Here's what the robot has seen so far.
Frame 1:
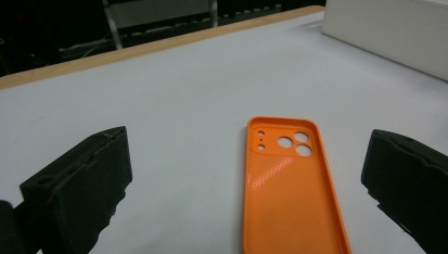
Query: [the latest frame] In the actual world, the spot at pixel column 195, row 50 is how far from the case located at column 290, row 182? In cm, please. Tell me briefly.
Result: Estimated: 30.6 centimetres.
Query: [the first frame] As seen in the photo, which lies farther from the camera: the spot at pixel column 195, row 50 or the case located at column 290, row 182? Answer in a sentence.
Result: The farther one is the spot at pixel column 195, row 50.
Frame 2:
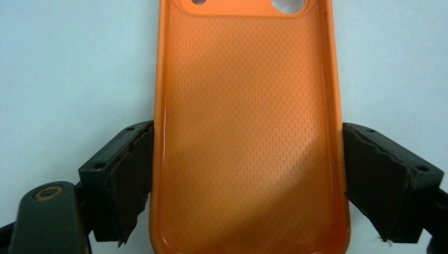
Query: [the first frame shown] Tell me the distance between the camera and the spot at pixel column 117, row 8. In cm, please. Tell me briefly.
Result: 150.8 centimetres.
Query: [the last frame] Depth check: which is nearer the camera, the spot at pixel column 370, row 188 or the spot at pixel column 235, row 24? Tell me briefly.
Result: The spot at pixel column 370, row 188, it seems.
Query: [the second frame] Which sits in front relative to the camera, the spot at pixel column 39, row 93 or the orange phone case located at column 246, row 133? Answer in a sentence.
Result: The orange phone case located at column 246, row 133 sits closer.
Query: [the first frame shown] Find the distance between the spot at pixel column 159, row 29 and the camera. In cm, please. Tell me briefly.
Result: That's 207.4 centimetres.
